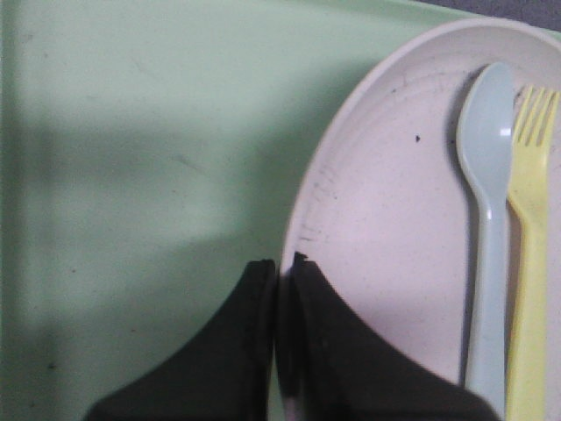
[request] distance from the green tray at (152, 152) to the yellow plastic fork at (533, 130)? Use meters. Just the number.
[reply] 0.166
